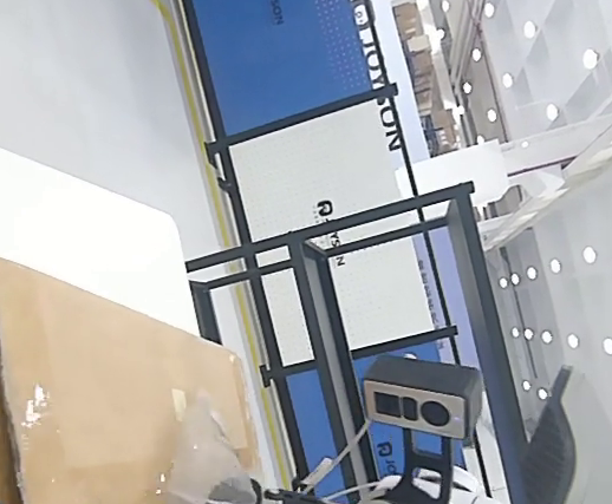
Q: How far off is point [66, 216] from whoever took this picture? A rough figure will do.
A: It's about 58 cm away.
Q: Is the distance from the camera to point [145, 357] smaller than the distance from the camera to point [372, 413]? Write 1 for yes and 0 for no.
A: 1
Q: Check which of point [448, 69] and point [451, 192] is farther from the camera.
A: It would be point [448, 69].
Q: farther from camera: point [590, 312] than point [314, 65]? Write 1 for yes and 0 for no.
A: 1
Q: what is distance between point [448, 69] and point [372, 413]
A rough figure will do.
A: Just about 620 cm.
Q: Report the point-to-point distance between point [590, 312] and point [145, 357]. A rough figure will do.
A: My estimate is 683 cm.
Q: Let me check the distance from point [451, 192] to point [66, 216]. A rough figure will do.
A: About 74 cm, straight-line.
